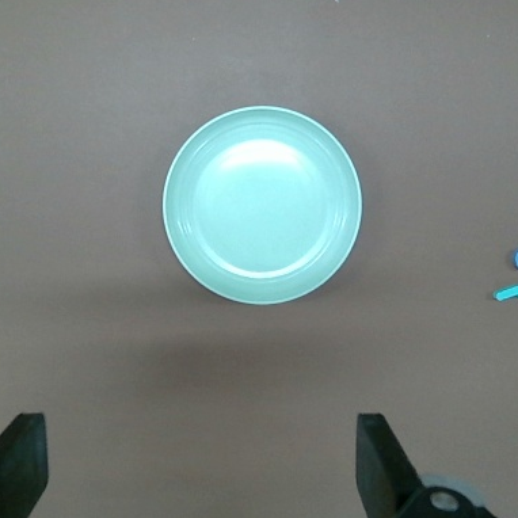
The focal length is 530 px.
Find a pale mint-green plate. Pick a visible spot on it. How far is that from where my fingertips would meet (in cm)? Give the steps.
Where the fingertips would meet: at (203, 424), depth ≈ 16.4 cm
Pale mint-green plate: at (263, 191), depth ≈ 54.2 cm
Ahead = object depth - fingertip depth = 54.2 - 16.4 = 37.8 cm
Right of the fingertips ≈ 3.9 cm
Down from the fingertips ≈ -9.7 cm
Total distance = sqrt(ahead^2 + right^2 + down^2) = sqrt(37.8^2 + 3.9^2 + (-9.7)^2) = 39.2 cm
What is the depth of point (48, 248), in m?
0.549
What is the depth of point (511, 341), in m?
0.567
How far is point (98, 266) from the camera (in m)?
0.552
